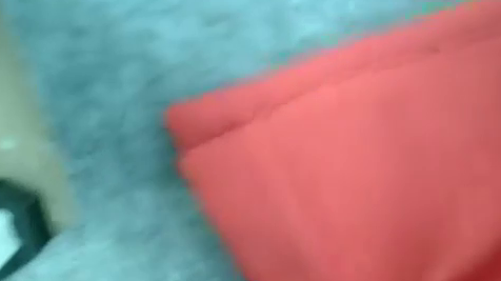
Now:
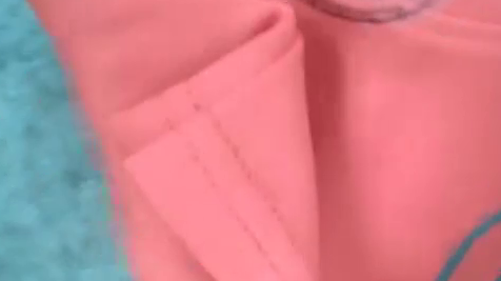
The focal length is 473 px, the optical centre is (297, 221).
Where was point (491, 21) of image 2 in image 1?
out of view
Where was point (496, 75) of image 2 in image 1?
out of view
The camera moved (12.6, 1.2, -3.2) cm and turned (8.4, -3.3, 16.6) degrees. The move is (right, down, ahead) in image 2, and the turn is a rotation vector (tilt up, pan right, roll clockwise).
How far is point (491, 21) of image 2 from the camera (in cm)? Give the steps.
Match in image 1: out of view, so can't triangulate
Depth by eye ≈ 11.4 cm
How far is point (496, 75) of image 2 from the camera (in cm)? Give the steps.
Match in image 1: out of view, so can't triangulate
Depth by eye ≈ 11.9 cm
